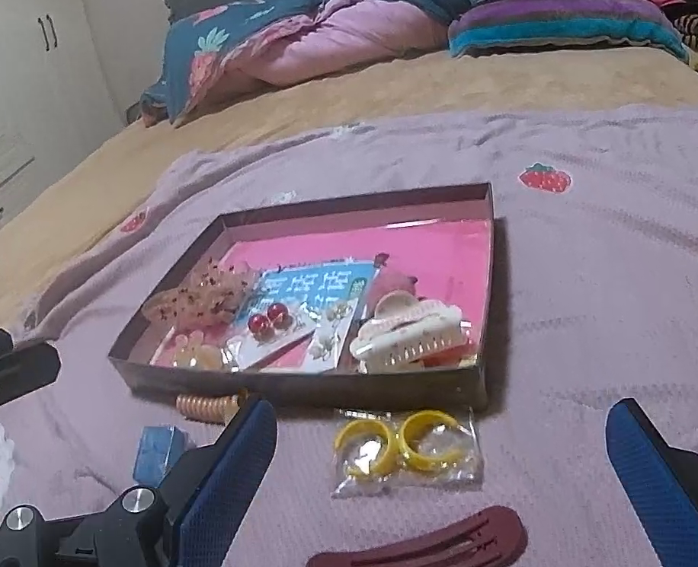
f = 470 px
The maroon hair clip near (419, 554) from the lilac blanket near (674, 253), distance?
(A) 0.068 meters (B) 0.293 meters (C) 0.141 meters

B

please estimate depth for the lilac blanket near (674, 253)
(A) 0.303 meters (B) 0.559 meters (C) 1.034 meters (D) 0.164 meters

A

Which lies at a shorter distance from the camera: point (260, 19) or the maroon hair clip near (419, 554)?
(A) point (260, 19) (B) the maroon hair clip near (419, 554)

B

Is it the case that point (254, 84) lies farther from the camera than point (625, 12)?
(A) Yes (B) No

A

